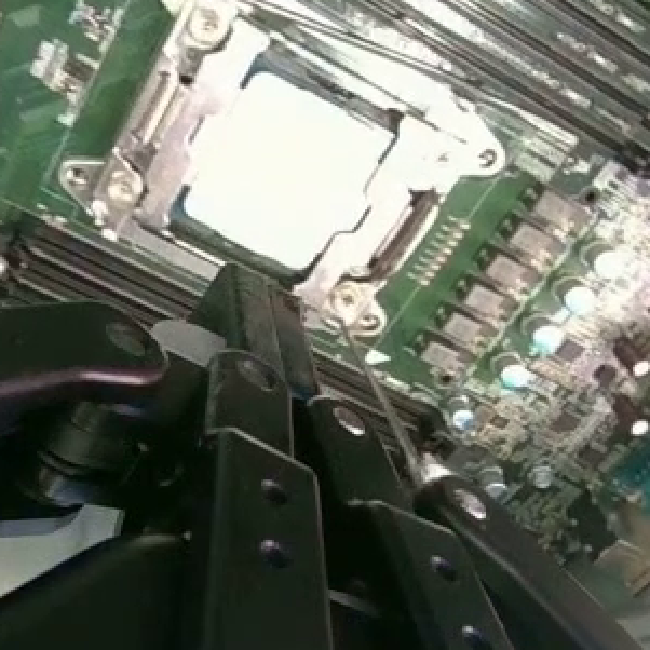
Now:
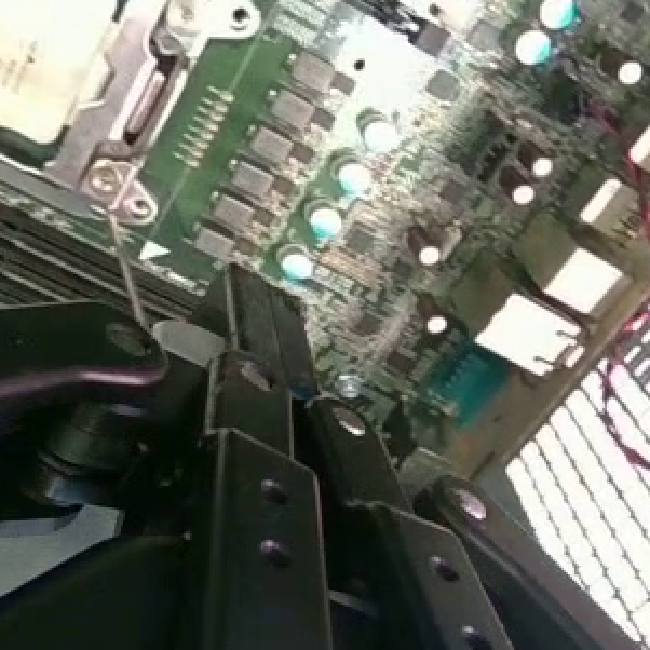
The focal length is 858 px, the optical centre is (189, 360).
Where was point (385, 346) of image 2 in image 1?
[579, 441]
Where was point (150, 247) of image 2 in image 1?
[372, 354]
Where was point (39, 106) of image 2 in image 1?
[296, 236]
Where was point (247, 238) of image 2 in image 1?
[467, 349]
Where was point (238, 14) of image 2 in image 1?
[486, 153]
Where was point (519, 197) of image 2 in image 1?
out of view
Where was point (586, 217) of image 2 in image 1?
out of view
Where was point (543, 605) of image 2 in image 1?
on the gripper
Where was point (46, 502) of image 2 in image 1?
on the gripper
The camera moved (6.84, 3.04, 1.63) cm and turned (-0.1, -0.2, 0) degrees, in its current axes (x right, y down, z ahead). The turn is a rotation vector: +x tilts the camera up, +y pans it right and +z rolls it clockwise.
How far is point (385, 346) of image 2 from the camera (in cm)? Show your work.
Match in image 1: (579, 441)
Lens distortion: small
Corrected for the turn = (579, 441) rotated by (0.1, 0.2, 0) degrees = (583, 440)
Disparity in x = 583 - 385 = 198 px
Pixels from centre = 583 - 189 = 394 px
Depth = (focal length × move right - pixels from centre × move ahead) / disparity = (858 × 6.84 - 394 × 1.63) / 198 = (5868.72 - 642.22) / 198 = 5226.5 / 198 = 26.4 cm
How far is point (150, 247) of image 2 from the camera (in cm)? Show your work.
Match in image 1: (372, 354)
Lens distortion: small
Corrected for the turn = (372, 354) rotated by (0.1, 0.2, 0) degrees = (375, 352)
Disparity in x = 375 - 150 = 225 px
Pixels from centre = 375 - 189 = 186 px
Depth = (focal length × move right - pixels from centre × move ahead) / disparity = (858 × 6.84 - 186 × 1.63) / 225 = (5868.72 - 303.18) / 225 = 5565.54 / 225 = 24.7 cm
